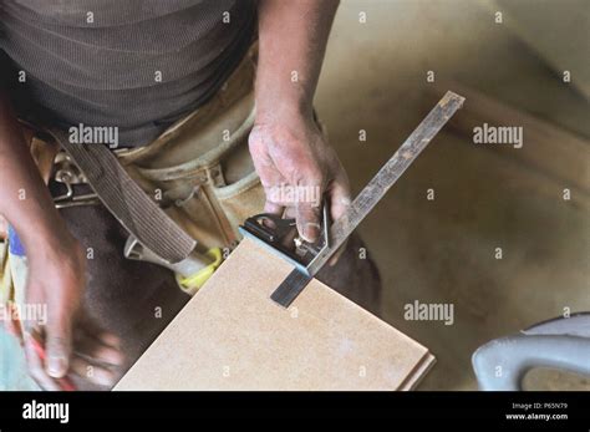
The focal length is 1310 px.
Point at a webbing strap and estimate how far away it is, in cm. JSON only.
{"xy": [128, 201], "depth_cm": 163.0}
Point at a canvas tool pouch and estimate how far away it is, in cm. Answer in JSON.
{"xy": [206, 164], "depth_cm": 166.3}
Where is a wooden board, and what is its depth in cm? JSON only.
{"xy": [274, 339], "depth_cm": 151.2}
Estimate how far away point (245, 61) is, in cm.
165.5
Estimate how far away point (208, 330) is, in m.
1.523
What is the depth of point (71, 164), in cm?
162.7
